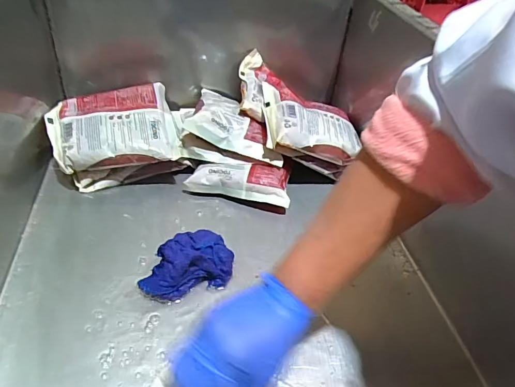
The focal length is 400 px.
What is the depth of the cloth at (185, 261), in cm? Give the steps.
Opposite edges: (137, 282), (234, 255)
Actual size ≈ 11.1 cm
Apparent size = √((234 − 137)² + (282 − 255)²) = 101 px
Distance from the camera = focal length × actual size / apparent size = 400 × 11.1 / 101 = 44.0 cm
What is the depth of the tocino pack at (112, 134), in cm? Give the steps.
Opposite edges: (49, 140), (173, 119)
Actual size ≈ 17.3 cm
Apparent size = √((173 − 49)² + (140 − 119)²) = 126 px
Distance from the camera = focal length × actual size / apparent size = 400 × 17.3 / 126 = 54.9 cm
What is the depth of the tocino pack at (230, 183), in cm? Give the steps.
Opposite edges: (183, 181), (290, 201)
Actual size ≈ 15.1 cm
Apparent size = √((290 − 183)² + (201 − 181)²) = 109 px
Distance from the camera = focal length × actual size / apparent size = 400 × 15.1 / 109 = 55.4 cm
